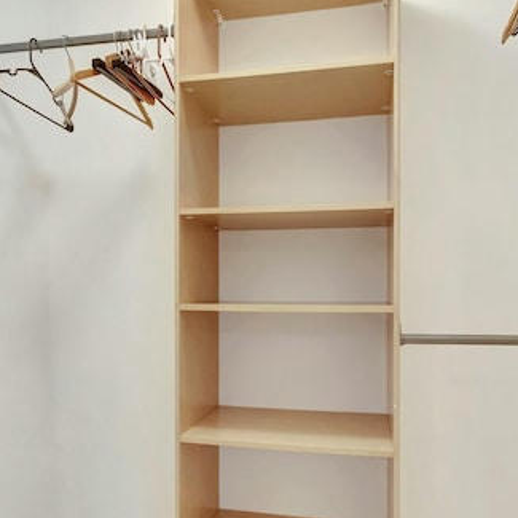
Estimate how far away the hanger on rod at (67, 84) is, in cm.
135.0
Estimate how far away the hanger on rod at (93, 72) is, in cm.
130.9
